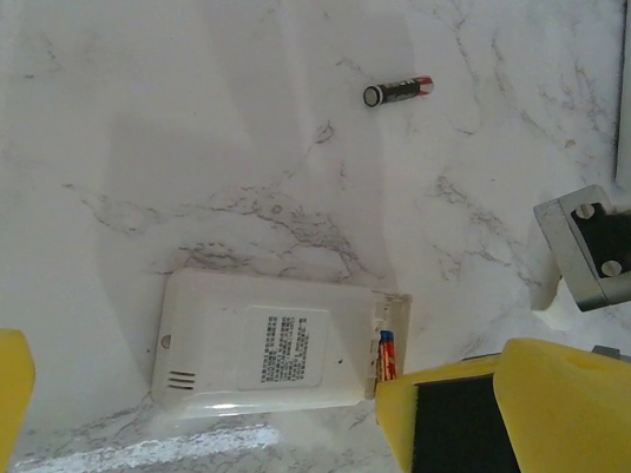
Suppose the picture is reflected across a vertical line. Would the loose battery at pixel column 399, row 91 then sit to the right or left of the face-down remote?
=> left
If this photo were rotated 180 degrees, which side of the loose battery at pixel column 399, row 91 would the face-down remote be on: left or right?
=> right
